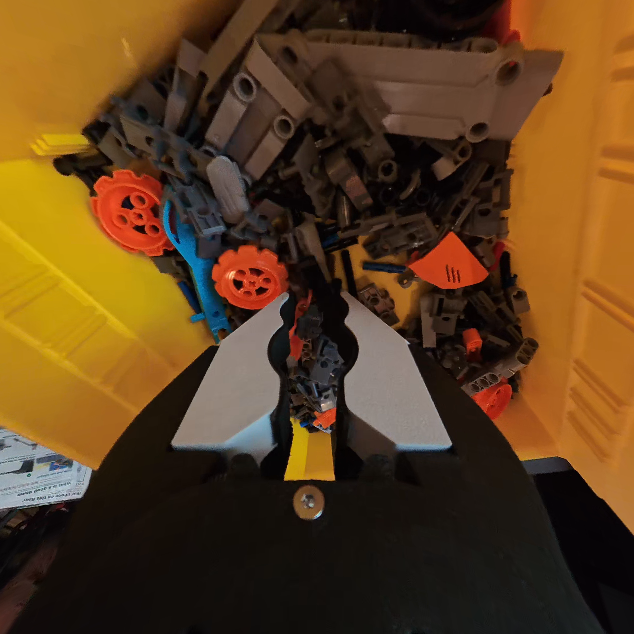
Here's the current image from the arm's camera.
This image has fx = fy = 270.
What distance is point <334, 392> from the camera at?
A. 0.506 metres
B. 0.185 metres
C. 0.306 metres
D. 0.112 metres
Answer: B
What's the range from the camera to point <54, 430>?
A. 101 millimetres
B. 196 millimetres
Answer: A
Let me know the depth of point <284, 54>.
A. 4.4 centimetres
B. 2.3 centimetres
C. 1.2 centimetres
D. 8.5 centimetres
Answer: D
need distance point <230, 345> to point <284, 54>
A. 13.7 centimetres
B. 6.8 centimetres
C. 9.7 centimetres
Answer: C
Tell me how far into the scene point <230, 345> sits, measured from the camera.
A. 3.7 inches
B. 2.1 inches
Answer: A
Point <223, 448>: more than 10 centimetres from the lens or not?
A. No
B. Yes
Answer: A
